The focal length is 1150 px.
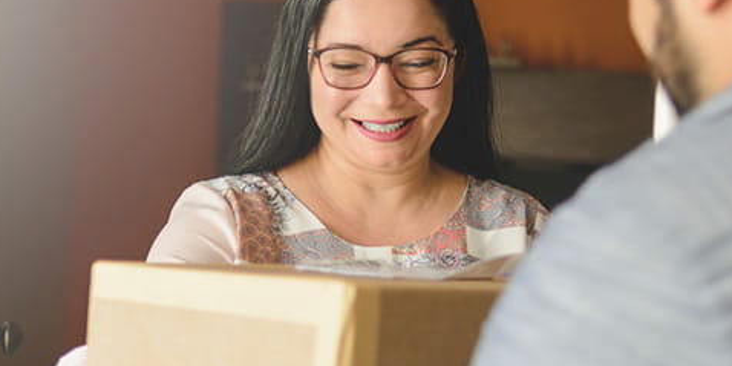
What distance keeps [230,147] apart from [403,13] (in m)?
2.67

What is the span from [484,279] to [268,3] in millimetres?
3400

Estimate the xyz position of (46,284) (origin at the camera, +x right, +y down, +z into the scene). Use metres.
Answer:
(-0.82, 0.26, 2.99)

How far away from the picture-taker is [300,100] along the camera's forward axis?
1.51 metres

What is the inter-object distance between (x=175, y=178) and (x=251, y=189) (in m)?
2.24

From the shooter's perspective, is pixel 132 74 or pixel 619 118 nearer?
pixel 132 74

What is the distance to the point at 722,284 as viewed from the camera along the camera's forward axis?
0.51 metres

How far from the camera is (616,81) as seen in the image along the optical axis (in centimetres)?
496

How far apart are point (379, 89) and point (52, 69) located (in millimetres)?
1854

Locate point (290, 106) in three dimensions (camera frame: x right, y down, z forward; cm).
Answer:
(-10, -10, 151)

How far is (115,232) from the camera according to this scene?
334cm

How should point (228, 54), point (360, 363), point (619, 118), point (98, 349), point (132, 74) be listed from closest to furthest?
point (360, 363), point (98, 349), point (132, 74), point (228, 54), point (619, 118)

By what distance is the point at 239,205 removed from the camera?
138 cm

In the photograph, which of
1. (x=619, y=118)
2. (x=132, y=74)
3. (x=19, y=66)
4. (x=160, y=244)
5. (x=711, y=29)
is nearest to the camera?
(x=711, y=29)

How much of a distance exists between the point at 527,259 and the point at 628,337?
76 mm

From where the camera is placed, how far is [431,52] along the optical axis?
1420 mm

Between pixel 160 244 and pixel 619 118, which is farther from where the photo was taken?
pixel 619 118

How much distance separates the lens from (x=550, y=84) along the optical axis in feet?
16.4

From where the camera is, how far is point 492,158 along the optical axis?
63.4 inches

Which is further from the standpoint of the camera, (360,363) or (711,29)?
(360,363)

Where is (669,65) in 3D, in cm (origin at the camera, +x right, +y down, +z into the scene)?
(18, -7, 66)

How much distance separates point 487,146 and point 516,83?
3484mm

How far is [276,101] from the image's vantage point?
1.52m
